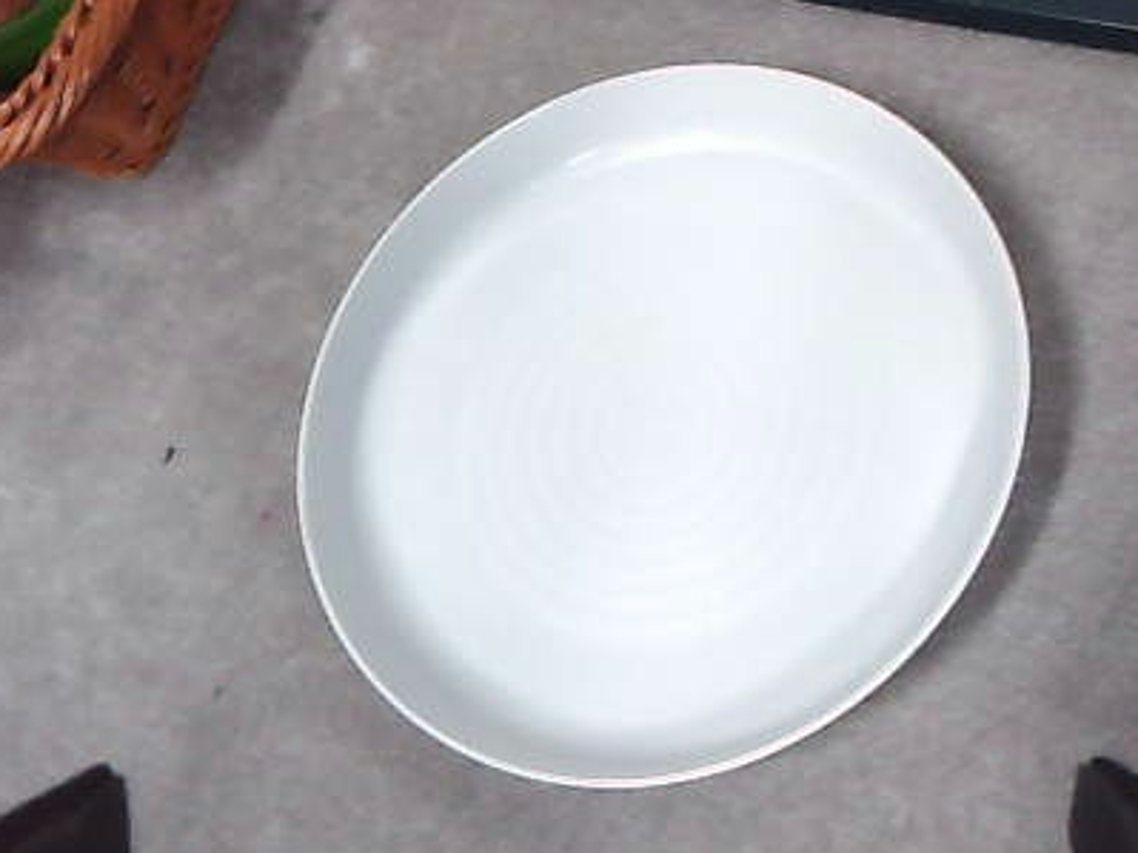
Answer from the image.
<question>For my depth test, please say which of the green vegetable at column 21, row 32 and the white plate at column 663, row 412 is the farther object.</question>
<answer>The green vegetable.</answer>
